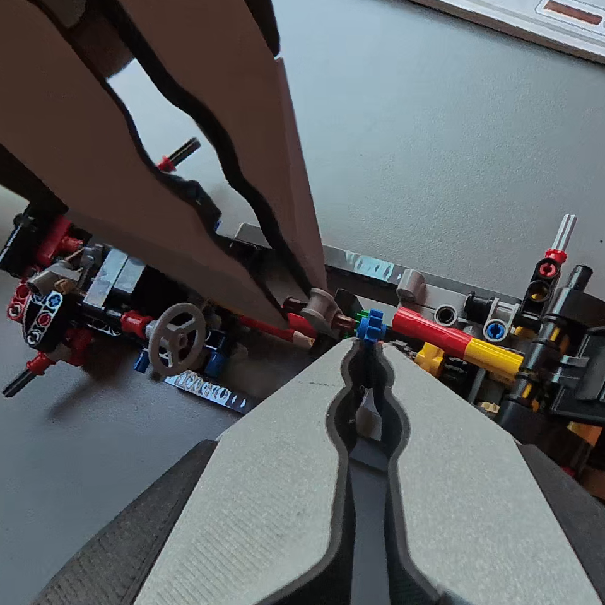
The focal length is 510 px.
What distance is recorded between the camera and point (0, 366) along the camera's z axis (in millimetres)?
243

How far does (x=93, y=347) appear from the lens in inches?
9.02

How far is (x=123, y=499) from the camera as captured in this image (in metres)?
0.196

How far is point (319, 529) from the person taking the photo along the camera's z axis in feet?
0.238

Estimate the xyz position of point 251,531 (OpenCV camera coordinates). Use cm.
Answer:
(-0.7, 3.6, 7.4)

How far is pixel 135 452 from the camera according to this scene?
0.203 metres

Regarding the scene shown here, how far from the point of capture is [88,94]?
0.126 m

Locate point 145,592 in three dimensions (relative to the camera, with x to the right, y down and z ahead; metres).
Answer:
(-0.021, 0.040, 0.065)

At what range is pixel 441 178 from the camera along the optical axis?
0.209 meters

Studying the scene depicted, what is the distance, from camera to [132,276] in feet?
0.623

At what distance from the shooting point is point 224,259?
141mm
